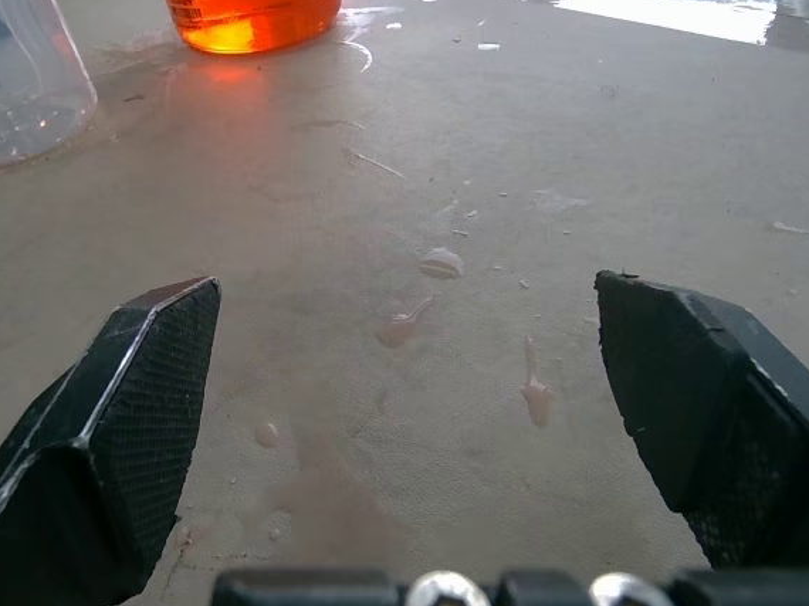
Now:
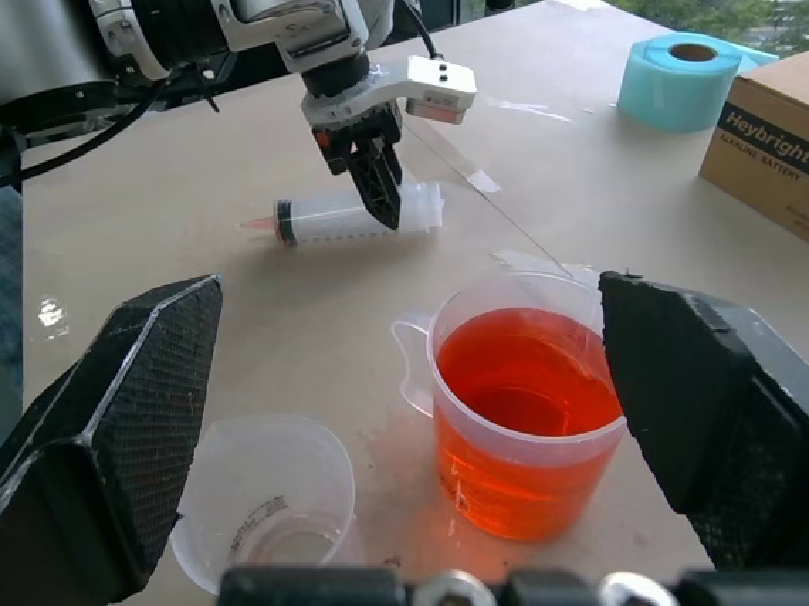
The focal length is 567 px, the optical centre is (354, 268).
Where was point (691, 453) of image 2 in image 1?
on the gripper
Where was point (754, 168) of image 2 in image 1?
out of view
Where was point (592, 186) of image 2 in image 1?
out of view
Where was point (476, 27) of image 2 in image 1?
out of view
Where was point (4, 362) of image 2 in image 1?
out of view
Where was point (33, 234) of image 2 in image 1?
out of view
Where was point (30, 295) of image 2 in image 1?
out of view
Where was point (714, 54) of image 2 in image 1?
out of view
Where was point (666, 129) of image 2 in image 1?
out of view
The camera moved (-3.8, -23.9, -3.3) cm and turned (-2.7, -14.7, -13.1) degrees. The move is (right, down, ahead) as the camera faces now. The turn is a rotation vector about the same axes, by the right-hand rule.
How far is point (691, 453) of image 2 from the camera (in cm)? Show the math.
Same point in image 1: it moves with the camera, so can't triangulate
Depth by eye: about 7.3 cm
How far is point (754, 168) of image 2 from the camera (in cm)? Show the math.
Same point in image 1: out of view, so can't triangulate
Depth by eye: about 40.9 cm
